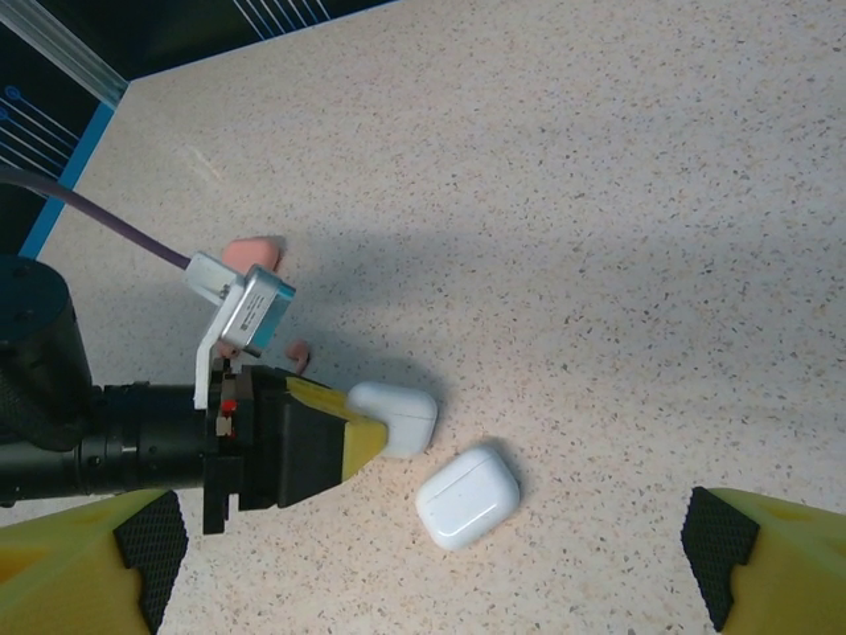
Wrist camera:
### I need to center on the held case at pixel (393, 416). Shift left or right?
Left

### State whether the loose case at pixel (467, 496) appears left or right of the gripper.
Right

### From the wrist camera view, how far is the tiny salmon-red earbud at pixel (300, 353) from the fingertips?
About 33.4 centimeters

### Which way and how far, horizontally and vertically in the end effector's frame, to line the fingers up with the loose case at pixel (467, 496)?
Right: 2.2 centimeters / down: 14.6 centimeters

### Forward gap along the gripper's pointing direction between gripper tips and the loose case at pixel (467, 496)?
About 15.2 centimeters

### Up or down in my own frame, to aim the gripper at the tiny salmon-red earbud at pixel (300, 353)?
Down

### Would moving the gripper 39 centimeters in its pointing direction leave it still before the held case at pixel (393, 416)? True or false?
False

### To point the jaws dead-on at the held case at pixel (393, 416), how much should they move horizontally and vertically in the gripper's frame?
Left: 2.2 centimeters / down: 12.0 centimeters

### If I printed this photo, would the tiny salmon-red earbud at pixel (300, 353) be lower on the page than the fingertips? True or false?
False

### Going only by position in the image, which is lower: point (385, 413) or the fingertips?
The fingertips

